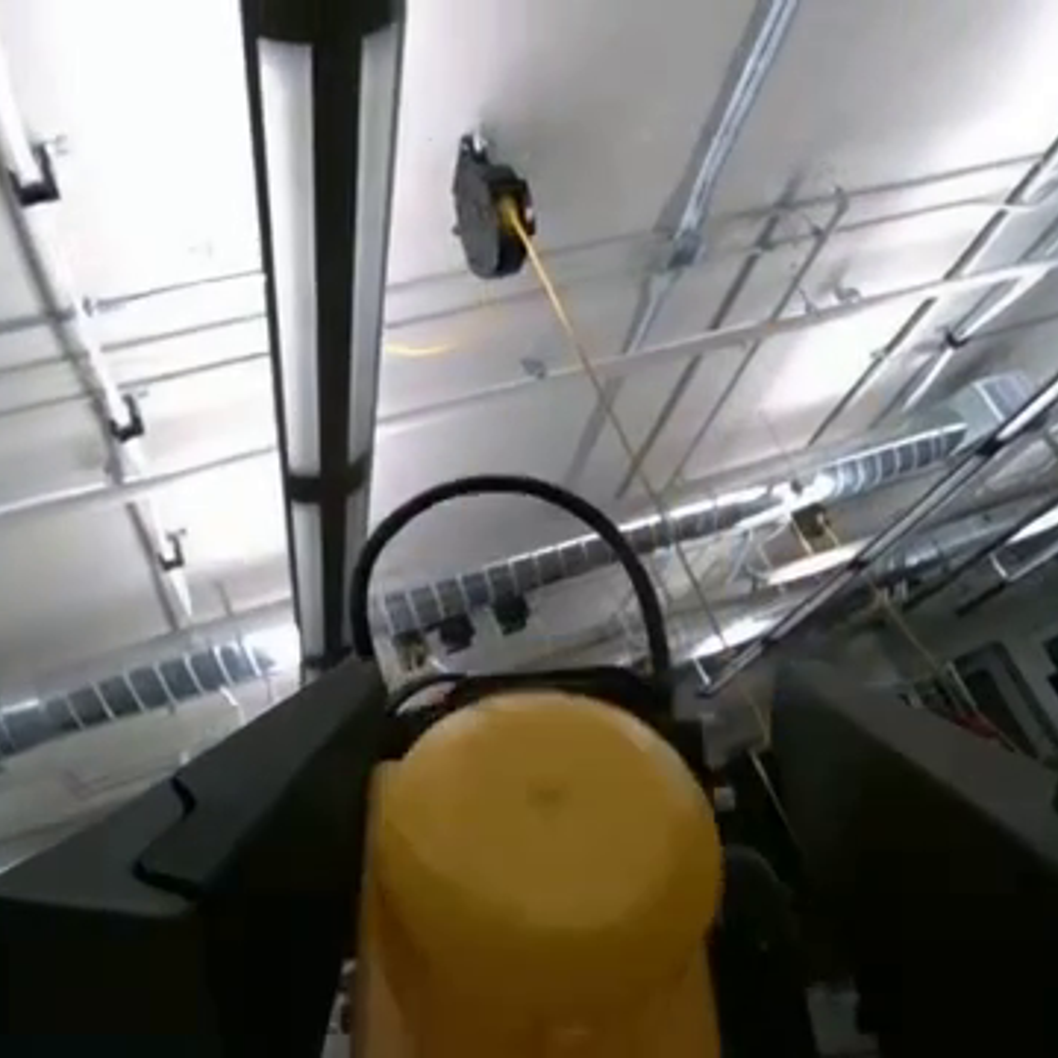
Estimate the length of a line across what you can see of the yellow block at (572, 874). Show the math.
Physical span ≈ 2.9 cm
Edge pixels: (365, 874), (718, 874)
Span in the image = 718 - 365 = 353 px
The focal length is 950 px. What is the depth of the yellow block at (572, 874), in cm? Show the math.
Distance from the camera = focal length * physical span / span in the image = 950 * 2.9 / 353 = 7.8 cm
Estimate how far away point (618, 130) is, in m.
2.69
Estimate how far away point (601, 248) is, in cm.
311.8
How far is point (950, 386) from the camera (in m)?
4.86
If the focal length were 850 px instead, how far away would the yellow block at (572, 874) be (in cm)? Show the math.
Distance from the camera = focal length * physical span / span in the image = 850 * 2.9 / 353 = 7.0 cm
